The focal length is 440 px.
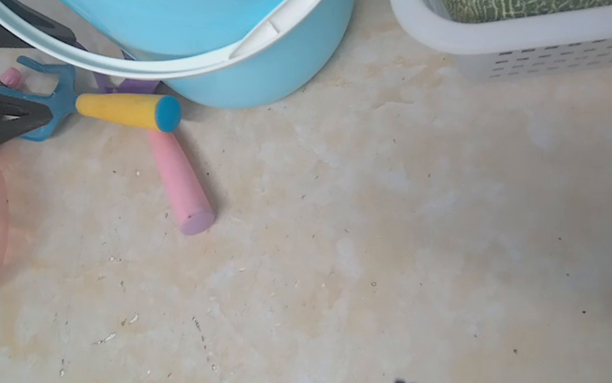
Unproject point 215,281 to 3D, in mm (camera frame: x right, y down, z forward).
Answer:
(-62, 55, 305)

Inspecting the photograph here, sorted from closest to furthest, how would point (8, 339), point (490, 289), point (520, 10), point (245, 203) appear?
1. point (520, 10)
2. point (490, 289)
3. point (245, 203)
4. point (8, 339)

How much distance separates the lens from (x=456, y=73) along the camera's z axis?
0.293 meters

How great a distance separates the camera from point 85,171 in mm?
360

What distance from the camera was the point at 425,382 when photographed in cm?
25.8

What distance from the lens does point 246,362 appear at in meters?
0.287

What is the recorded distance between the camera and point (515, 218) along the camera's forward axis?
264mm

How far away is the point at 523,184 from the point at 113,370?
288mm

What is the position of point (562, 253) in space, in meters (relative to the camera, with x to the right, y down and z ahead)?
(0.140, 0.030, 0.254)

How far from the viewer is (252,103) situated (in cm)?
31.0

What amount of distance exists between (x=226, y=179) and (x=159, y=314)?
0.097 metres

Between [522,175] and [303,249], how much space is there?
0.140 meters

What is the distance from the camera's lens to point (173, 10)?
0.193 metres

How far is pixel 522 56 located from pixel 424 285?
0.428ft

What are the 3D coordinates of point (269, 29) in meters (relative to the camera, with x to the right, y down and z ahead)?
(-0.019, -0.077, 0.218)

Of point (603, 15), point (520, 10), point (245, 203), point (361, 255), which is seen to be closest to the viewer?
point (603, 15)

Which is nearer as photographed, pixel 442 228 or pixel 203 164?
pixel 442 228

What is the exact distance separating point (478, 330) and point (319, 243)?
0.101 m

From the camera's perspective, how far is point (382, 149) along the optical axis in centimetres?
29.5

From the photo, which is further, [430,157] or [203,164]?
[203,164]

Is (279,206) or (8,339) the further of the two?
(8,339)

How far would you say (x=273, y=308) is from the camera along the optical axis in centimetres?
29.0

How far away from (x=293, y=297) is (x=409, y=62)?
0.548ft
